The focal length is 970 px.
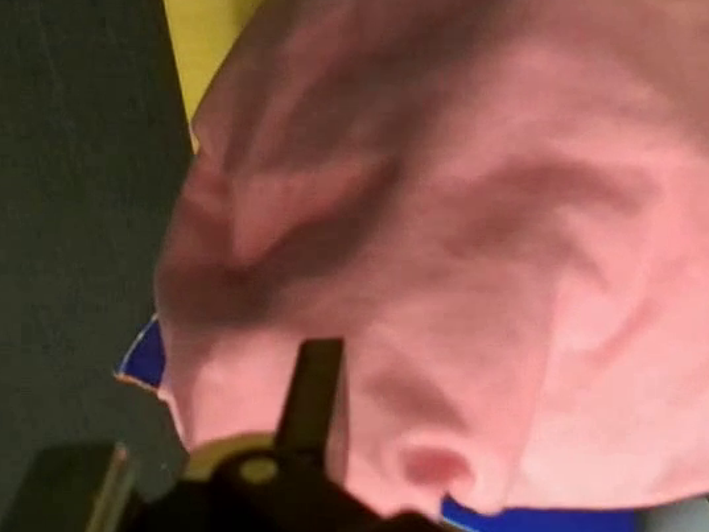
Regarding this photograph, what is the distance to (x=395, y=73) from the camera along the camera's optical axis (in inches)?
8.87

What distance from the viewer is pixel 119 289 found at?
64.15 inches

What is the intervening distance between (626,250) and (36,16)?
50.01 inches

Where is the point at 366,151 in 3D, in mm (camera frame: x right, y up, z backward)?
(3, 26, -223)

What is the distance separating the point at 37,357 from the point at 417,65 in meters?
1.630

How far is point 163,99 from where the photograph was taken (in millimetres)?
1406

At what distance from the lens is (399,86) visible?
8.77 inches

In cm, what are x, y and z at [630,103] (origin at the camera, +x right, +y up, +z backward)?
(6.3, 3.7, -21.8)

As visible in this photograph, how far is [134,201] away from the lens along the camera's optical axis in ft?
4.975

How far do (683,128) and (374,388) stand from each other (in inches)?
3.71

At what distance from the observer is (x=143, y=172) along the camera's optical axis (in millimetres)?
1484

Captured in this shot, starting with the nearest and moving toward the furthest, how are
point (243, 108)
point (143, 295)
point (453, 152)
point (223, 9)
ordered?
point (453, 152), point (243, 108), point (223, 9), point (143, 295)

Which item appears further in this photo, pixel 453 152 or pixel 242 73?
pixel 242 73

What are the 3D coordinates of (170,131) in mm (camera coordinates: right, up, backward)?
(-263, 195, -1435)

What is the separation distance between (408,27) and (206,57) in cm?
32.9

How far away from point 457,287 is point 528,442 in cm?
4.9

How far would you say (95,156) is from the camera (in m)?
1.477

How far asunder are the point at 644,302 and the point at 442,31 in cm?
8.1

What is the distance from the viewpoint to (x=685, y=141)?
0.221 m

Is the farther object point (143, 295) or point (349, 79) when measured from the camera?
point (143, 295)

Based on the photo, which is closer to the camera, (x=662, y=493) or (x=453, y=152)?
(x=453, y=152)

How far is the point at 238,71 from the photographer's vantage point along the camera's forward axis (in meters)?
0.252

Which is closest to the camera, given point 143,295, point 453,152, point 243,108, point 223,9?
point 453,152
